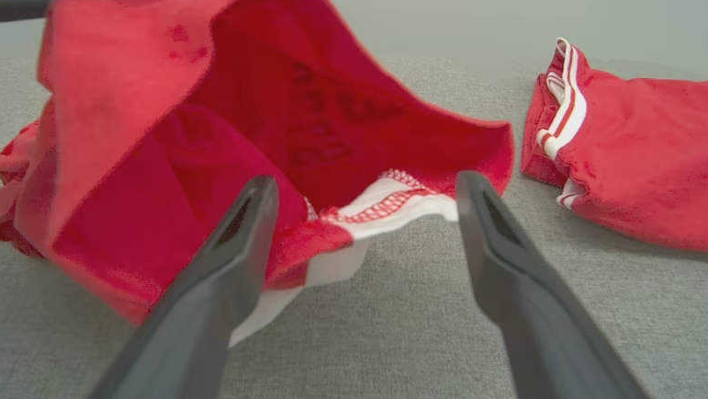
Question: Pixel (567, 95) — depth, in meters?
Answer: The camera is 0.300 m from pixel (567, 95).

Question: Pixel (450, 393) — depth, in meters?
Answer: The camera is 0.196 m from pixel (450, 393).

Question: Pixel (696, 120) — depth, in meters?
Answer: The camera is 0.292 m from pixel (696, 120).

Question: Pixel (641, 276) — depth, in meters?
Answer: The camera is 0.236 m from pixel (641, 276).

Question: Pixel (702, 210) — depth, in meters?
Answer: The camera is 0.243 m from pixel (702, 210).

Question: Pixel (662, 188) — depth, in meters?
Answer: The camera is 0.241 m from pixel (662, 188).

